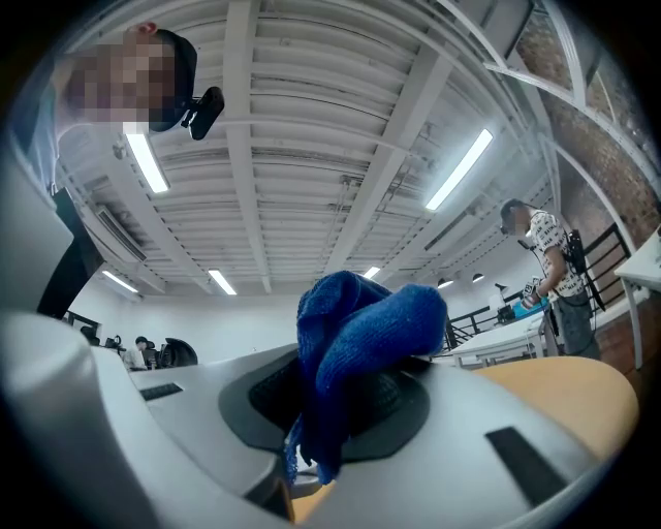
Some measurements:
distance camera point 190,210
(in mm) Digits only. 1776
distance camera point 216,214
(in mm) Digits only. 1971
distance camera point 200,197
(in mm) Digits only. 1672
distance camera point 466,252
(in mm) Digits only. 3498
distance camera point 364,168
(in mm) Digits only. 1780
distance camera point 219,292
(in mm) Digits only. 3468
